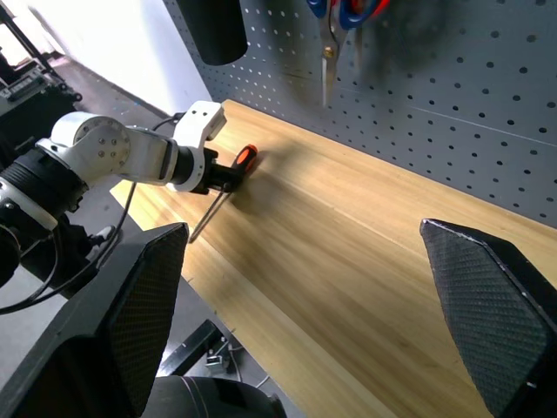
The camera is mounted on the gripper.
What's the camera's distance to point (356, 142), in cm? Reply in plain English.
Measured from the camera, point (356, 142) is 51.6 centimeters away.
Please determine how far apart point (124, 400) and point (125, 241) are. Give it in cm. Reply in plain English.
The straight-line distance between point (124, 400) and point (125, 241) is 3.3 centimeters.
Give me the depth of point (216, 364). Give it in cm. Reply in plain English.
In this image, the depth of point (216, 364) is roughly 103.6 centimeters.
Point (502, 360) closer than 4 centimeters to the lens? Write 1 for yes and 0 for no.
0
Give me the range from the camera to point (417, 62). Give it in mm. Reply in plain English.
The depth of point (417, 62) is 337 millimeters.
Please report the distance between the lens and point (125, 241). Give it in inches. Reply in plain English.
From the lens, point (125, 241) is about 3.1 inches away.
